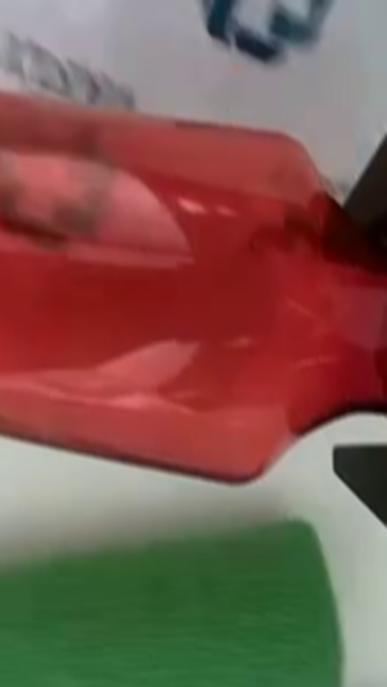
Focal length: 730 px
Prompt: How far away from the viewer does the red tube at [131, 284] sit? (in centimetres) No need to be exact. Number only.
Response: 8

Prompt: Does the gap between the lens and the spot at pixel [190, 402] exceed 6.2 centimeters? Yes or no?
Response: yes

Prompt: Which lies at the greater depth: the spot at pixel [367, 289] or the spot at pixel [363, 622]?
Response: spot at pixel [363, 622]

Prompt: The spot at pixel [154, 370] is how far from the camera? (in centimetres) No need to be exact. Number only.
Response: 8

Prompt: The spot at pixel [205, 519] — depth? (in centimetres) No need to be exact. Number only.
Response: 17

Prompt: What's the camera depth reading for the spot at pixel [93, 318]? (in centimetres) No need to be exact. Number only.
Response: 8

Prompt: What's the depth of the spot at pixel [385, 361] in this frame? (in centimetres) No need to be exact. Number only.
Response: 8

